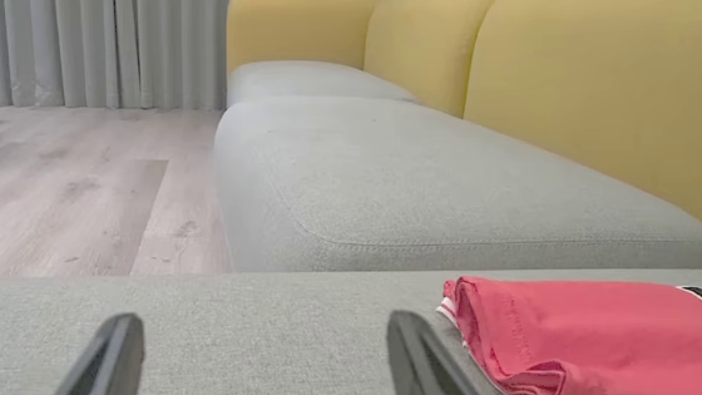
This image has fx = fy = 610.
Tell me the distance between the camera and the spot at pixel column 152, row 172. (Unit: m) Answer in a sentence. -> It's 2.199 metres away.
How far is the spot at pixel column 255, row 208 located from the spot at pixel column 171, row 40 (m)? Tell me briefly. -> Close to 2.986 metres.
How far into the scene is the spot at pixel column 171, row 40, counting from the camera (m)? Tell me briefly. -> Roughly 3.583 metres from the viewpoint.
